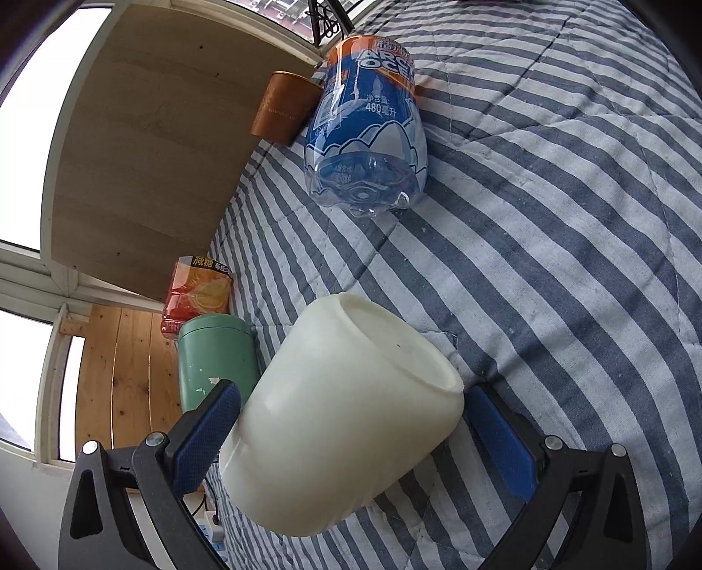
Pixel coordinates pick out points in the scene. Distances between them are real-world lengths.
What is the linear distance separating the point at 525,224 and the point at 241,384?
219 mm

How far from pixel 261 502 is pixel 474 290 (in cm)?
12.4

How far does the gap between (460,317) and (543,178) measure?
7.7 cm

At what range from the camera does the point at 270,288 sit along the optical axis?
23.9cm

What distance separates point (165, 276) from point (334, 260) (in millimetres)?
477

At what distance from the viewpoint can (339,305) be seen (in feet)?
0.303

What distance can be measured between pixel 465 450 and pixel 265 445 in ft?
0.267

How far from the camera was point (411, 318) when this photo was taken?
13.2cm

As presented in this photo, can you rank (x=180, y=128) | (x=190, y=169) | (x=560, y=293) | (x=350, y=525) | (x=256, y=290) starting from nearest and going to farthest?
(x=560, y=293) → (x=350, y=525) → (x=256, y=290) → (x=180, y=128) → (x=190, y=169)

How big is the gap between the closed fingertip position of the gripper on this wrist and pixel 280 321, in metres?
0.110

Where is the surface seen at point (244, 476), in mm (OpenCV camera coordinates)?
(-41, 65, 82)

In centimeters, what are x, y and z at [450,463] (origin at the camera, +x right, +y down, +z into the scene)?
(4.4, 7.1, 10.0)

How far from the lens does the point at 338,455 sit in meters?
0.077

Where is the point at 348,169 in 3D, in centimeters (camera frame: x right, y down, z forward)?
(-0.1, -6.1, 11.1)

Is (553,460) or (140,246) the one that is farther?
(140,246)

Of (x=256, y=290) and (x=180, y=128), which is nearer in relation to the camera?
(x=256, y=290)

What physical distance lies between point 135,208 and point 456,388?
1.792 feet

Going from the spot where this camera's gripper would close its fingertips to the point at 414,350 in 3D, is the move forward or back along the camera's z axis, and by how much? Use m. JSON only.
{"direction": "back", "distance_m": 0.028}

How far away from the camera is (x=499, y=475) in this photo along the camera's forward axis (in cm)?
8.2

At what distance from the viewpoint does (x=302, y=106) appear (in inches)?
9.67

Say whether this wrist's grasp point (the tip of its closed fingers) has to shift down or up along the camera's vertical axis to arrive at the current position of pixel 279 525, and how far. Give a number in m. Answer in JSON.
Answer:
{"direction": "down", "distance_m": 0.053}

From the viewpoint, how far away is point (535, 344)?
8.6cm

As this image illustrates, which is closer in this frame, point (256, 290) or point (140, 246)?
point (256, 290)

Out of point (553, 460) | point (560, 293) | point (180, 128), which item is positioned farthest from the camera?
point (180, 128)

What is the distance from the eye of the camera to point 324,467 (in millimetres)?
77

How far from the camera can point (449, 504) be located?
0.094 metres

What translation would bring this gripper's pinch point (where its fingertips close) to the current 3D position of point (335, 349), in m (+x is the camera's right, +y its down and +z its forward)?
(-0.006, -0.023, -0.048)
